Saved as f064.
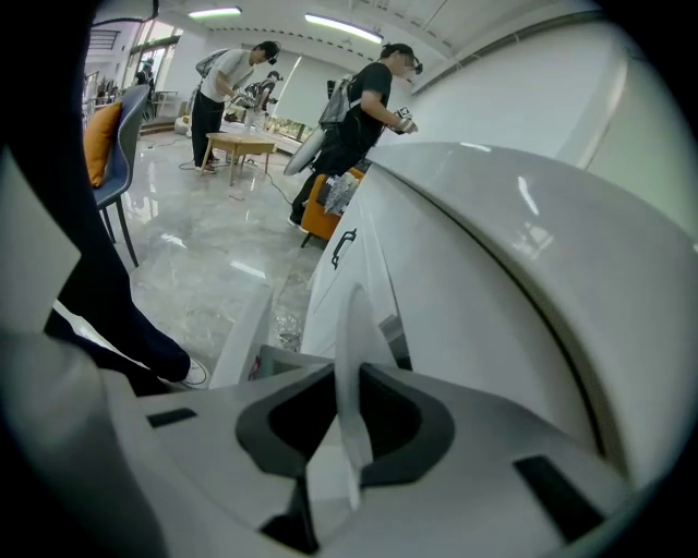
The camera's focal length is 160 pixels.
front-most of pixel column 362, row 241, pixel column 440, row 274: Pixel column 440, row 274
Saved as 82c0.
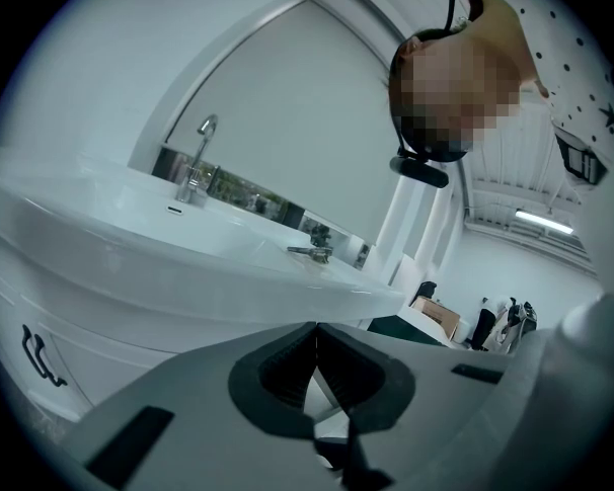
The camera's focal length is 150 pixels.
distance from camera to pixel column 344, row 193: 94.9 centimetres
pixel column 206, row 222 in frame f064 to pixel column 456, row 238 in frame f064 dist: 137.9 centimetres
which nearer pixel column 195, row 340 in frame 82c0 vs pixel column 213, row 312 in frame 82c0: Pixel column 213, row 312 in frame 82c0
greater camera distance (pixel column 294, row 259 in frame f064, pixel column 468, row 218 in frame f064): Pixel column 294, row 259 in frame f064
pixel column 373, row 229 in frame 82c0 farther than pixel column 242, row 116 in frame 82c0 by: 62.9 centimetres
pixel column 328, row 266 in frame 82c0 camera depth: 40.2 centimetres
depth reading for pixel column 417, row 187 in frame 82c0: 110.9 centimetres
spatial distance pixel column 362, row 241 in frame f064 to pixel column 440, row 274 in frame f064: 23.4 centimetres
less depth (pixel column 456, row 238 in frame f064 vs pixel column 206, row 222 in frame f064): Pixel column 456, row 238 in frame f064
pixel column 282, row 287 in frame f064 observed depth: 87.3 centimetres
